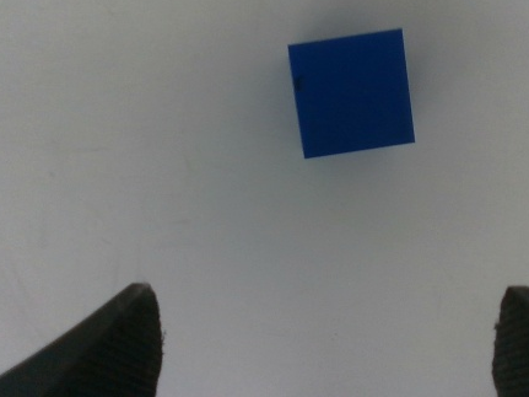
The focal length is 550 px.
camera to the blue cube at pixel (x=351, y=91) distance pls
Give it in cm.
23.4 centimeters
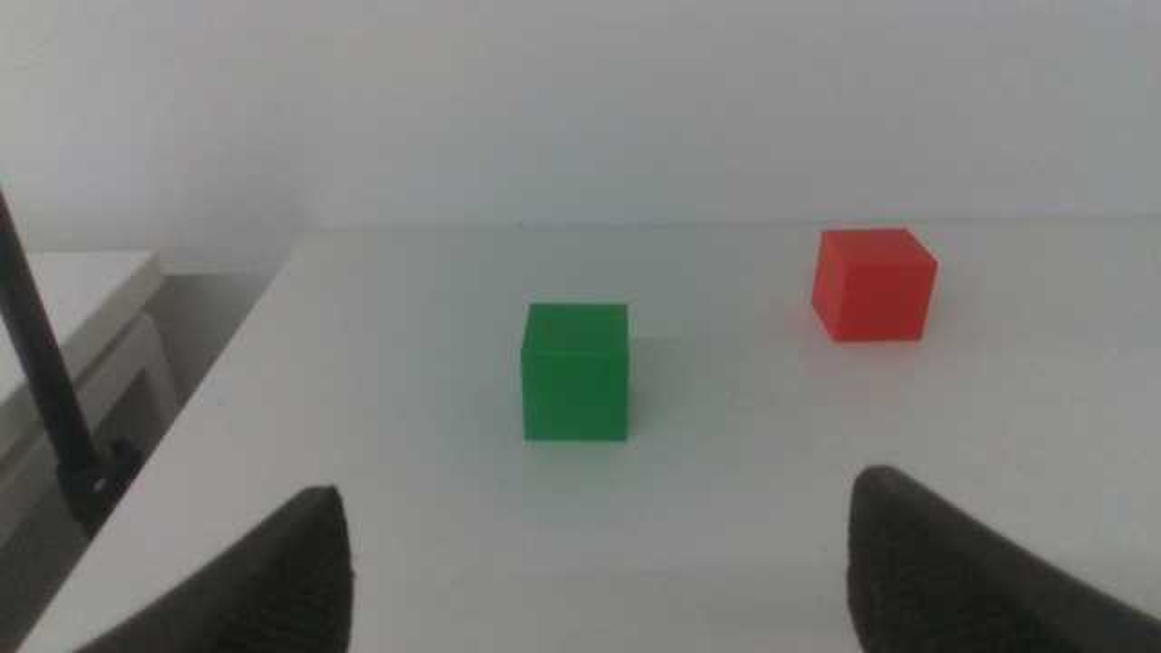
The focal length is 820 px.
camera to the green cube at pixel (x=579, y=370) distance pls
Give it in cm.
38.6 centimeters
